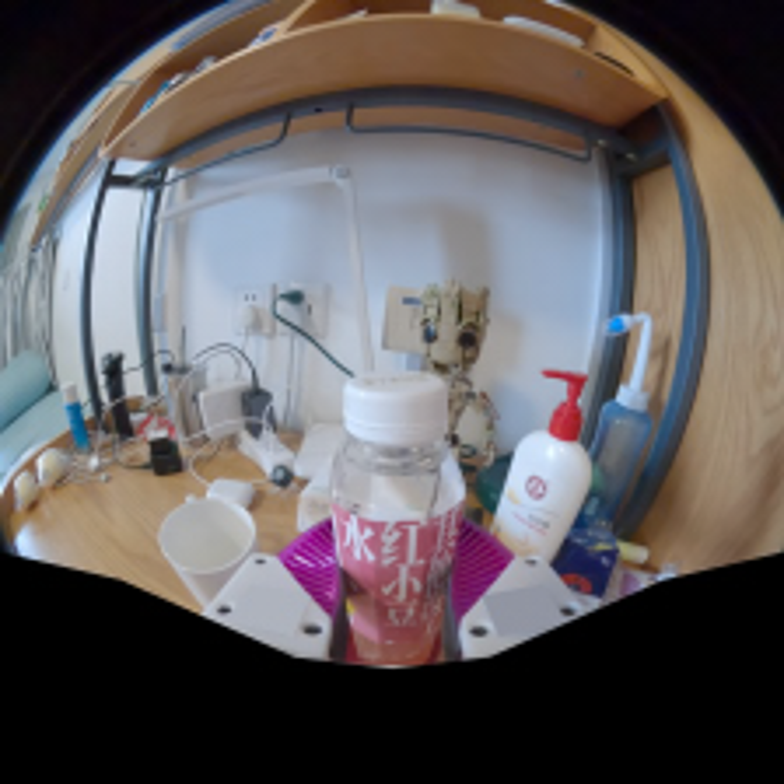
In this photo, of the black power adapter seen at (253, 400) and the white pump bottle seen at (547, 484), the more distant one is the black power adapter.
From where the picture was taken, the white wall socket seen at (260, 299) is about 44.4 centimeters away.
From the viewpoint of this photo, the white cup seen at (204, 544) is 18.9 centimeters away.
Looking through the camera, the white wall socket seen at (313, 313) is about 44.0 centimeters away.
